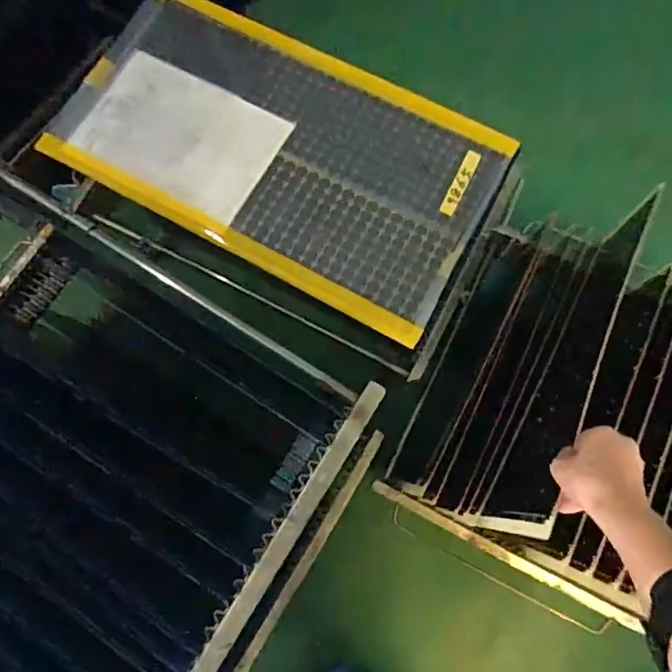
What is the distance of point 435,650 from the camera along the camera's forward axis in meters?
1.034

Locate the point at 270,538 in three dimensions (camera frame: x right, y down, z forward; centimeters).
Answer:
(-5.5, 16.7, 43.6)

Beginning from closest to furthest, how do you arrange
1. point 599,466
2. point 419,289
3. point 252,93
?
point 599,466
point 419,289
point 252,93

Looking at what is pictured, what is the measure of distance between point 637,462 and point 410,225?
1.435 ft

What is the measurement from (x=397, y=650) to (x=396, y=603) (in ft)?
0.287

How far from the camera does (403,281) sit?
0.754 metres

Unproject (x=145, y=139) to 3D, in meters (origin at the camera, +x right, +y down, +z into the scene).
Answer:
(-0.306, -0.317, 0.834)

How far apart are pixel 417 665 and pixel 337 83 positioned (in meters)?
1.073

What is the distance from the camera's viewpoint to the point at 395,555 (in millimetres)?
1075

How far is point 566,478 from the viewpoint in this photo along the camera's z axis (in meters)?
0.493

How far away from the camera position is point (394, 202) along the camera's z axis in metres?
0.791

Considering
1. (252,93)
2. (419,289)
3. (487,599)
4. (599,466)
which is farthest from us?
(487,599)

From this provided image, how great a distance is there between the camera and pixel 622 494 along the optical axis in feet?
1.482

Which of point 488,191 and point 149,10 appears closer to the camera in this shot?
point 488,191

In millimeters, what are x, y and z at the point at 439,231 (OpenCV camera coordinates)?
(153, -155, 774)

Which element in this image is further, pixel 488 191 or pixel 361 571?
pixel 361 571

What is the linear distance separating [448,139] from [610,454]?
53.8 cm

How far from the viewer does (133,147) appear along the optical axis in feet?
2.722

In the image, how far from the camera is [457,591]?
1039mm

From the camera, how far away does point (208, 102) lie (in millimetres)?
840

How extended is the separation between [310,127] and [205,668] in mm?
740

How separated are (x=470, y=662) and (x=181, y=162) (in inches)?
41.05
